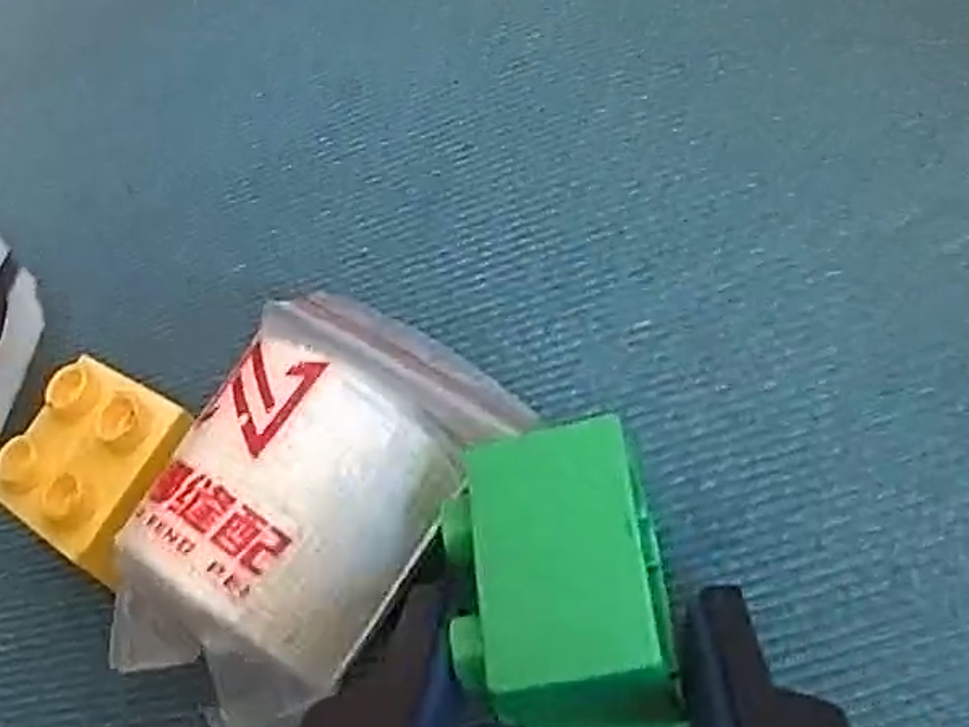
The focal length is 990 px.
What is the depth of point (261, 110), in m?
0.228
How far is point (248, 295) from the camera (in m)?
0.188
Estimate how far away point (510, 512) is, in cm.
11.2
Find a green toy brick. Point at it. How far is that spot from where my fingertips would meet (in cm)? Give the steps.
Where the fingertips would meet: at (587, 636), depth ≈ 12.9 cm
Green toy brick: at (567, 656), depth ≈ 10.1 cm
Forward = object depth - fingertip depth = 10.1 - 12.9 = -2.8 cm
Right of the fingertips ≈ -0.2 cm
Down from the fingertips ≈ -0.6 cm
Straight-line distance = √(forward² + right² + down²) = √((-2.8)² + (-0.2)² + (-0.6)²) = 2.9 cm
